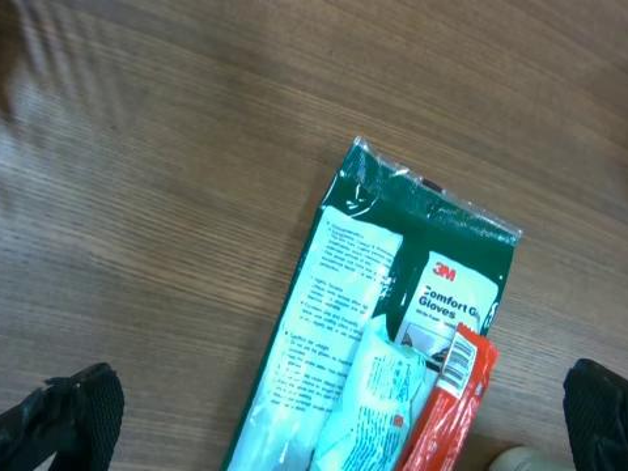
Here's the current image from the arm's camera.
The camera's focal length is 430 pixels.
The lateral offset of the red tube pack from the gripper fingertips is 2.0 in to the right.
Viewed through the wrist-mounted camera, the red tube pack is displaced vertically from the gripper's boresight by 4.3 in down.
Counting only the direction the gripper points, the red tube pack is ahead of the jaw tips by 3.2 in.
